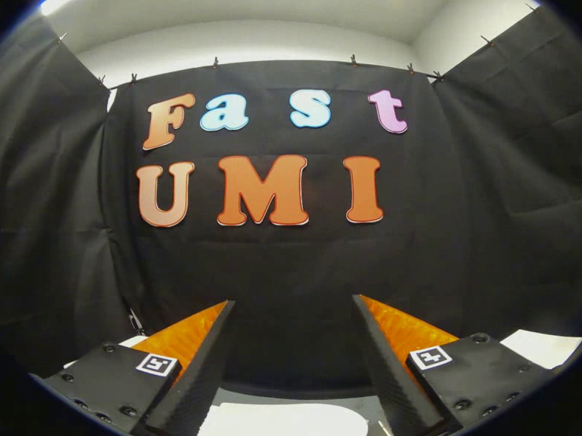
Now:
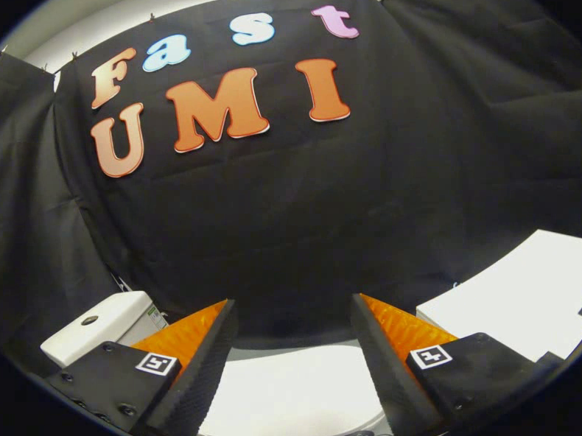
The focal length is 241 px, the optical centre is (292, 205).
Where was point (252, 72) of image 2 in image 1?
[302, 161]
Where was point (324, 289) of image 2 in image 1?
[320, 364]
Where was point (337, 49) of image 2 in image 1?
[384, 145]
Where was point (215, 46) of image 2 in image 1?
[272, 120]
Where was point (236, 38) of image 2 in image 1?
[293, 117]
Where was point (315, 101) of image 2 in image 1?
[354, 201]
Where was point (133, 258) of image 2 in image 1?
[148, 295]
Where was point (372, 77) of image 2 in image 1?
[410, 180]
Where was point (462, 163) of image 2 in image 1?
[472, 267]
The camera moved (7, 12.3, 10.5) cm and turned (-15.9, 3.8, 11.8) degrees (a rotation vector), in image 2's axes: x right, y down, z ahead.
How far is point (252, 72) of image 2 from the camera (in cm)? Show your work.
Match in image 1: (302, 161)
Lens distortion: too large to triangulate
Depth by eye ≈ 83.9 cm
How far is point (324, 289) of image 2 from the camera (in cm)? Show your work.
Match in image 1: (320, 364)
Lens distortion: too large to triangulate
Depth by eye ≈ 101.2 cm
